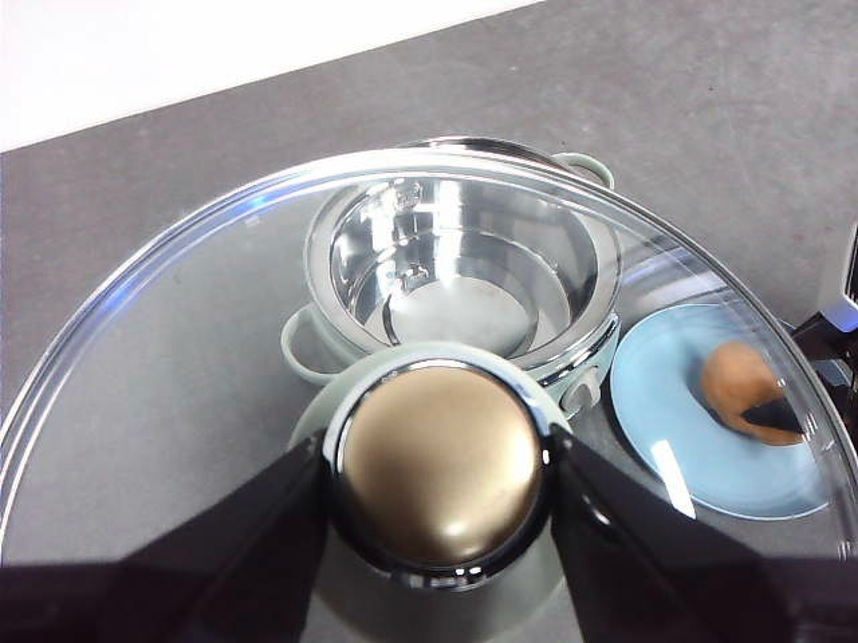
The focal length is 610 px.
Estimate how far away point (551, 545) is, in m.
0.118
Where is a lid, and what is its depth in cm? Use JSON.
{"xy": [162, 398], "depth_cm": 53.5}
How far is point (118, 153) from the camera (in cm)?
73.0
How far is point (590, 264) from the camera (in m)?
0.438
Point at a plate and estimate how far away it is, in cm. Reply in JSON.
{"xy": [740, 476], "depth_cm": 47.8}
